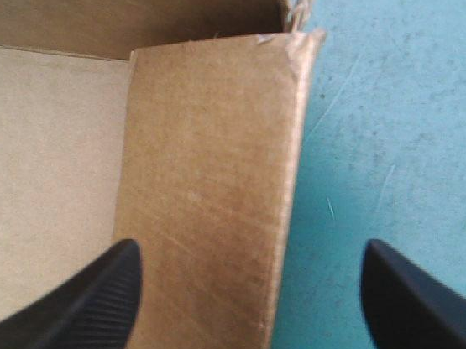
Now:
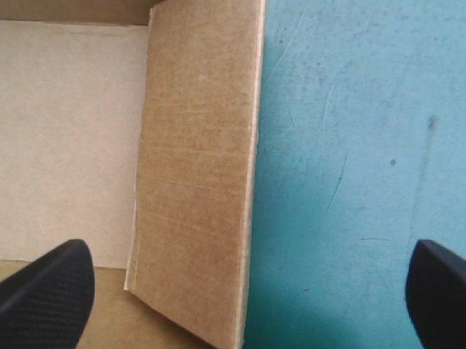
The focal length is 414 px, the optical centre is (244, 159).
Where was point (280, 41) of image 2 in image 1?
[322, 96]
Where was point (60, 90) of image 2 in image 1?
[17, 140]
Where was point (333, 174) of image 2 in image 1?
hidden
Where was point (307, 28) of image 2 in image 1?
[363, 79]
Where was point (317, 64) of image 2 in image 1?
[373, 133]
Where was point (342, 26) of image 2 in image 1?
[415, 80]
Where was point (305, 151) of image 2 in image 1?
[345, 256]
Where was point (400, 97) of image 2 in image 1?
out of view
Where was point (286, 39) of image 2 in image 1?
[330, 94]
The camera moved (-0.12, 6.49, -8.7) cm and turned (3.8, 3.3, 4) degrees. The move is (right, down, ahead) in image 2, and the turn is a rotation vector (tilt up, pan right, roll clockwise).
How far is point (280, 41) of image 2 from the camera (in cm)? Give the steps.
In image 1: (322, 96)
Lens distortion: small
With the camera's turn undone = (322, 96) rotated by (-3.8, -3.3, -4) degrees = (293, 120)
Disparity in y = 120 - 41 = 79 px
Pixels from centre = 120 - 159 = -39 px
Depth = (focal length × move down - pixels from centre × move ahead) / disparity = (414 × 6.49 - (-39) × (-8.7)) / 79 = (2686.86 - 339.3) / 79 = 2347.56 / 79 = 29.7 cm
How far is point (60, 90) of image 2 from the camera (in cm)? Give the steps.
In image 1: (17, 140)
Lens distortion: small
With the camera's turn undone = (17, 140) rotated by (-3.8, -3.3, -4) degrees = (-15, 185)
Disparity in y = 185 - 90 = 95 px
Pixels from centre = 185 - 159 = 26 px
Depth = (focal length × move down - pixels from centre × move ahead) / disparity = (414 × 6.49 - 26 × (-8.7)) / 95 = (2686.86 - (-226.2)) / 95 = 2913.06 / 95 = 30.7 cm
